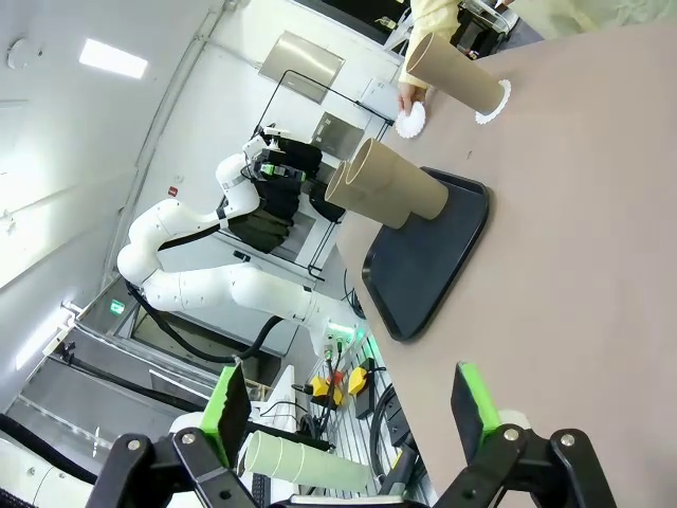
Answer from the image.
whats closer to the camera the tray or point x=235, y=250
It may not be in the frame, in which case answer "n/a". The tray.
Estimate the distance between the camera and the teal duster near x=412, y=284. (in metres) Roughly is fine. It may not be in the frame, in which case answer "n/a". n/a
Locate a desk with one point. It may not be in the frame, in which case answer "n/a". x=593, y=265
